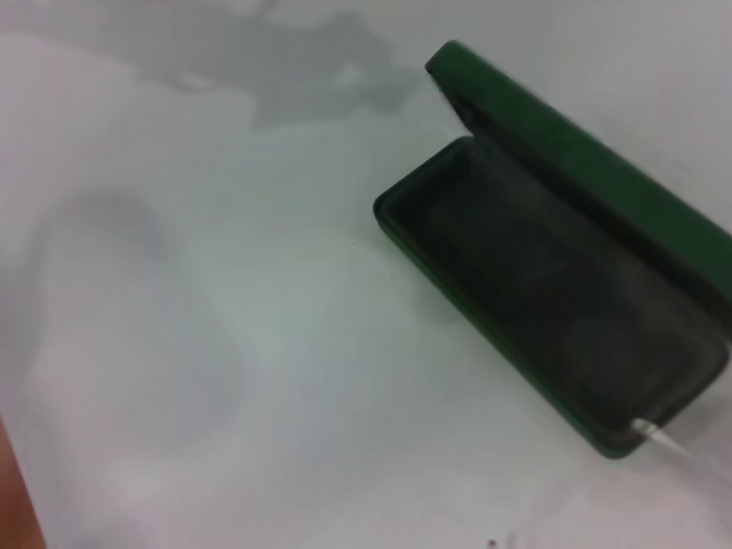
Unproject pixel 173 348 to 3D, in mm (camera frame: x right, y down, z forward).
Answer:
(-99, 35, 343)

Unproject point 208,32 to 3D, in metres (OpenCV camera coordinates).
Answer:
(-0.107, -0.159, 0.454)

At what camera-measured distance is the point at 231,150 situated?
0.399 m

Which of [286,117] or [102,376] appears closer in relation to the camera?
[102,376]

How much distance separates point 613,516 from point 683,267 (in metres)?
0.104

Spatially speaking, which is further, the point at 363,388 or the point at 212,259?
the point at 212,259

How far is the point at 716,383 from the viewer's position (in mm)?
281

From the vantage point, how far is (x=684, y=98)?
0.345m

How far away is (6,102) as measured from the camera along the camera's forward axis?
463mm

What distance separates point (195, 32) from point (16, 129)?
0.130m

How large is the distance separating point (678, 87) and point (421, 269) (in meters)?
0.159

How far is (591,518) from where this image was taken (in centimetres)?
27.0

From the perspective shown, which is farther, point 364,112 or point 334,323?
point 364,112

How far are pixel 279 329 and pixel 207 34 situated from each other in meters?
0.226

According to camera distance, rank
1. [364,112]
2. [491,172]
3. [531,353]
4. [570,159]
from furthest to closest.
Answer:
[364,112], [491,172], [531,353], [570,159]

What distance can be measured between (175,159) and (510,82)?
21.5 cm

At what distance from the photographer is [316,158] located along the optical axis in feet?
1.251

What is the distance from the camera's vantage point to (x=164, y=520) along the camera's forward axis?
302 mm

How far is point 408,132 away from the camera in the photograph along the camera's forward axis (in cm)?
37.6

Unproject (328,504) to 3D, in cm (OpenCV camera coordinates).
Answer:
(-1.9, 9.6, 29.2)

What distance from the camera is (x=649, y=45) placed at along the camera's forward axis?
0.364 meters

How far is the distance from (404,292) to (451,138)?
3.64 inches

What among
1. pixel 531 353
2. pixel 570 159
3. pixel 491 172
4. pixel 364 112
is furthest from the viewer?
pixel 364 112
